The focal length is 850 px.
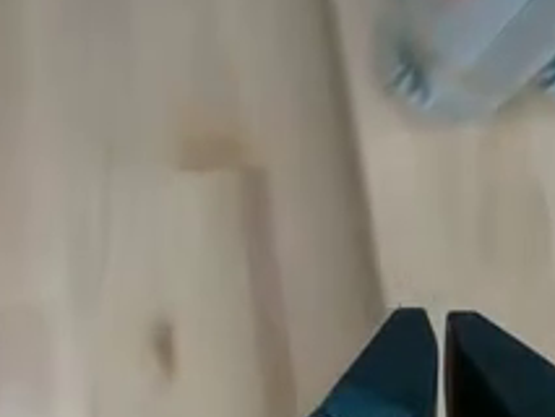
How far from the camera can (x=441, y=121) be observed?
322mm

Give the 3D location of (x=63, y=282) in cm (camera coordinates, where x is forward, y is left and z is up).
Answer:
(32.9, 7.9, -2.8)

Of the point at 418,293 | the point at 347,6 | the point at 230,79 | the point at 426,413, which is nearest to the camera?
the point at 426,413

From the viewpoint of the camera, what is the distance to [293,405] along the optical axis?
331 mm

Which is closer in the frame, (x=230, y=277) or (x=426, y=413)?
(x=426, y=413)

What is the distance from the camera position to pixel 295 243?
1.143ft

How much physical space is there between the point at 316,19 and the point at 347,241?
0.332 feet

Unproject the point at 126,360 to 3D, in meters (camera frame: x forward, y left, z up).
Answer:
(0.326, 0.055, -0.057)

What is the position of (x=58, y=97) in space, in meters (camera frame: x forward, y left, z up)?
(0.348, 0.085, 0.044)

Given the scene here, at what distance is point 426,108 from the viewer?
12.27 inches

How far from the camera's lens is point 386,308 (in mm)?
304

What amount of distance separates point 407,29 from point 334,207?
90mm

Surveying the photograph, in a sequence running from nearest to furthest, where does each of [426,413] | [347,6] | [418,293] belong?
1. [426,413]
2. [418,293]
3. [347,6]

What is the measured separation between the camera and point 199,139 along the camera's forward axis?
353mm

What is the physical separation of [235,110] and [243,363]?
0.343ft

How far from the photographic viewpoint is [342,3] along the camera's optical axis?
33.2cm

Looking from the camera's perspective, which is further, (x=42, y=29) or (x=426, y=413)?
(x=42, y=29)

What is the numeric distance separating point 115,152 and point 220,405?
0.352ft

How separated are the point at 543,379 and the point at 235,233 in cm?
26.8

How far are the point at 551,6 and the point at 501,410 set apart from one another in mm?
174

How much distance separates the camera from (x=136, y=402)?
1.059 ft

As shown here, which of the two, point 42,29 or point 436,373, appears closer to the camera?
point 436,373

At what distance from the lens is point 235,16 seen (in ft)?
1.215
